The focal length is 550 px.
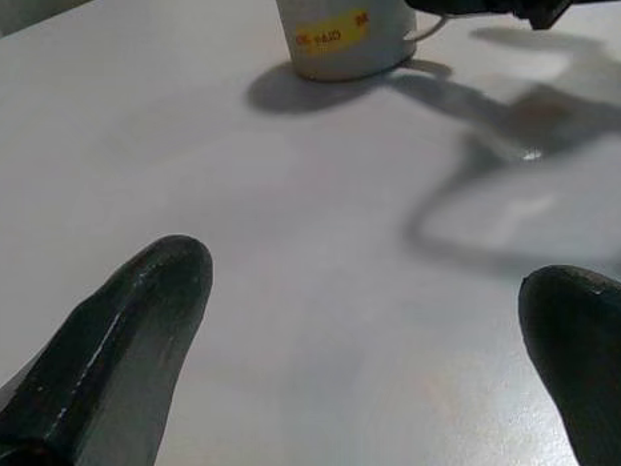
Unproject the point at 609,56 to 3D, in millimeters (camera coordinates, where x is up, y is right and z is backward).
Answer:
(83, 141, -254)

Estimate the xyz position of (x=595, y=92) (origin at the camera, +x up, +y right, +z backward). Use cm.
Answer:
(6.1, 12.3, -23.3)

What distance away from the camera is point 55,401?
6.0cm

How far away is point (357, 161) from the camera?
9.20 inches

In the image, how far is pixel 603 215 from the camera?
0.577 ft

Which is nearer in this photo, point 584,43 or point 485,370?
point 485,370

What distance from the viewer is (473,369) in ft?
0.475

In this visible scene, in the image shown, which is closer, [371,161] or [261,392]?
[261,392]

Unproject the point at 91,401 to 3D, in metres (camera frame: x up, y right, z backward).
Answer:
(-0.019, -0.025, -0.062)

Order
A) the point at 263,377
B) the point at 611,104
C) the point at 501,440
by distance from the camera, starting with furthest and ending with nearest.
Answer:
the point at 611,104
the point at 263,377
the point at 501,440

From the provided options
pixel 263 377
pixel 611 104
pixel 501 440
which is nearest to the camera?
pixel 501 440

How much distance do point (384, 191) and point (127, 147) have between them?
0.505 feet

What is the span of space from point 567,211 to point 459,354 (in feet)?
0.227

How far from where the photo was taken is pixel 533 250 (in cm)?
17.1

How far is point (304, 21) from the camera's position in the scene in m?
0.295

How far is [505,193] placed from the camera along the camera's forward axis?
195mm

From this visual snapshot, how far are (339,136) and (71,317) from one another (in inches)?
7.63

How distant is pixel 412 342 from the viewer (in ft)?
0.510

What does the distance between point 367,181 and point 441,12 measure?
0.361 feet

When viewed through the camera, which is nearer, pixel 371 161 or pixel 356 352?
pixel 356 352

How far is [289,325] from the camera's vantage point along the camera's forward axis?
0.561 feet

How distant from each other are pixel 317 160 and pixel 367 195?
0.039 meters

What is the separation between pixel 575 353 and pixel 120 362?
0.067 metres
